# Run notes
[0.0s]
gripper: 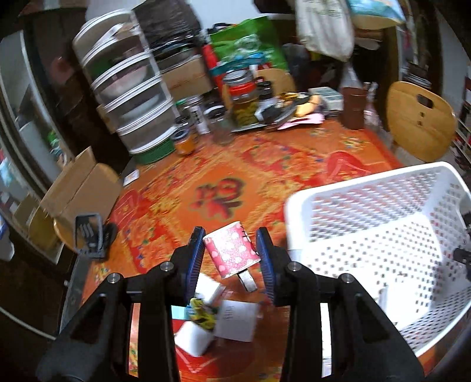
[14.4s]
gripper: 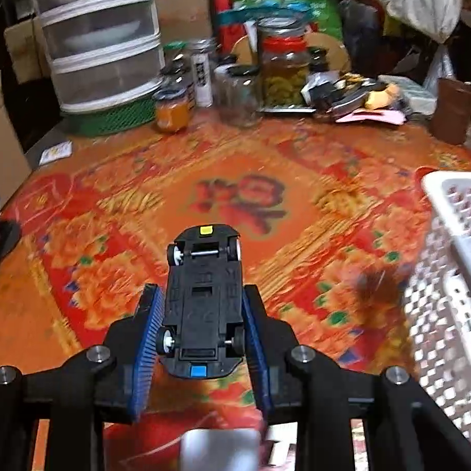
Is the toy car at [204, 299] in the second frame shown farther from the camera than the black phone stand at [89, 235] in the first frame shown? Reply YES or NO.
NO
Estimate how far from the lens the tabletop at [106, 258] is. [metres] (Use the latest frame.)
Around 0.34 m
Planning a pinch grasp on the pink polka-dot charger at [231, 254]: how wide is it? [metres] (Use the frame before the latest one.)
Around 0.03 m
